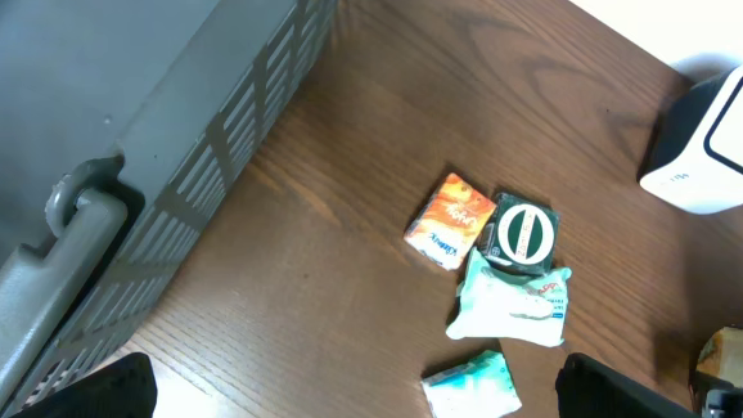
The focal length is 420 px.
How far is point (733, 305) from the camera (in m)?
0.444
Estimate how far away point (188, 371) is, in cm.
34.7
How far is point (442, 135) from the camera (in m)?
0.412
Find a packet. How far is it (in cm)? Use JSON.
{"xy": [513, 305], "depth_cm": 36.5}
